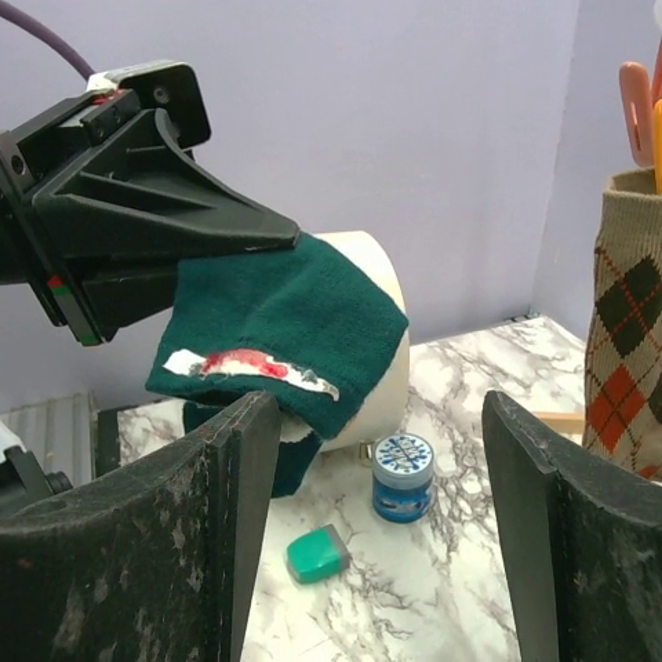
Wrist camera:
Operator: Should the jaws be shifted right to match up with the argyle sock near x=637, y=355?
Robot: Yes
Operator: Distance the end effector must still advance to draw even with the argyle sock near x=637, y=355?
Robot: 7.8 cm
